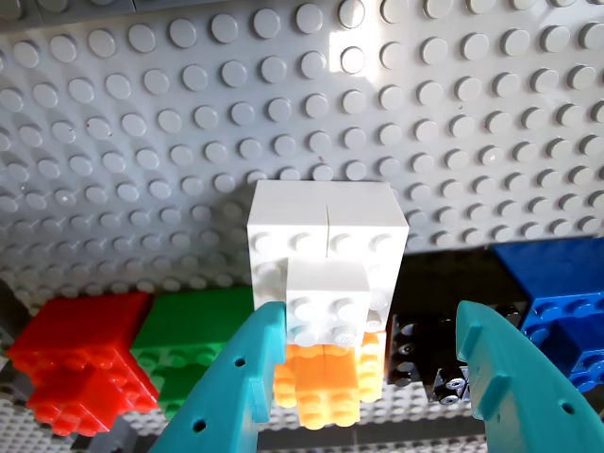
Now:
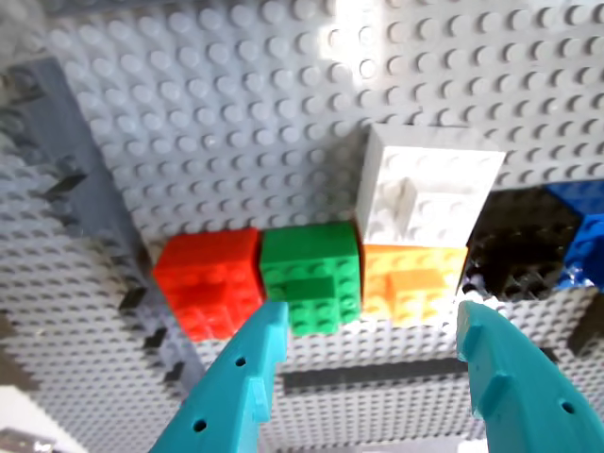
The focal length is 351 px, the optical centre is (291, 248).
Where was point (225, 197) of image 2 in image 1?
[100, 259]
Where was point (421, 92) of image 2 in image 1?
[316, 142]
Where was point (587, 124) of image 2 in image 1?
[539, 175]
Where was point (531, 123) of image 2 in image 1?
[465, 175]
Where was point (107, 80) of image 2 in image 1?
out of view
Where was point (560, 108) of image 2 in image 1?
[501, 157]
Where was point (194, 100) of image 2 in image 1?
[32, 150]
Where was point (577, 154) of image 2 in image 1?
[530, 210]
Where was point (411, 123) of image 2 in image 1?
[311, 177]
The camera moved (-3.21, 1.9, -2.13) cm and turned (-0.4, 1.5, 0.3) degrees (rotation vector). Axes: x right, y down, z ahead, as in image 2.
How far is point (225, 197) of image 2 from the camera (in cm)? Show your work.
Match in image 1: (100, 259)
Lens distortion: small
Corrected for the turn = (100, 259) rotated by (0.4, -1.5, -0.3) degrees = (88, 258)
Parallax in x = 88 - 225 = -137 px
Pixels from centre = 88 - 291 = -203 px
Depth = (focal length * move right - pixels from centre * move ahead) / parallax = (351 * (-3.21) - (-203) * (-2.13)) / (-137) = (-1126.71 - 432.39) / (-137) = -1559.1 / (-137) = 11.4 cm
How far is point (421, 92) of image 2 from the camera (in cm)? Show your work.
Match in image 1: (316, 142)
Lens distortion: small
Corrected for the turn = (316, 142) rotated by (0.4, -1.5, -0.3) degrees = (306, 139)
Parallax in x = 306 - 421 = -115 px
Pixels from centre = 306 - 291 = 15 px
Depth = (focal length * move right - pixels from centre * move ahead) / parallax = (351 * (-3.21) - 15 * (-2.13)) / (-115) = (-1126.71 - (-31.95)) / (-115) = -1094.76 / (-115) = 9.5 cm
